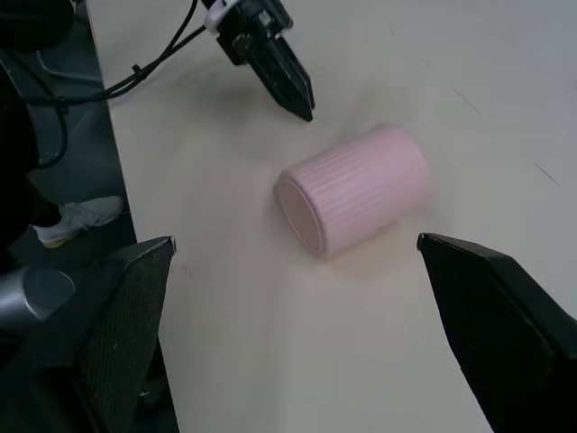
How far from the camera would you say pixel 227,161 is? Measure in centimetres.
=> 30.8 cm
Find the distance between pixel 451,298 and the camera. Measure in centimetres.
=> 8.5 cm
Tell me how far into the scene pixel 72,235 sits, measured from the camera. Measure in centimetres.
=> 96.0 cm
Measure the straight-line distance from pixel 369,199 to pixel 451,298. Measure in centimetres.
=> 14.8 cm
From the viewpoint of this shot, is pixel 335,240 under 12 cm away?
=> No
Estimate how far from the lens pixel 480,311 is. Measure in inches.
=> 2.9 in
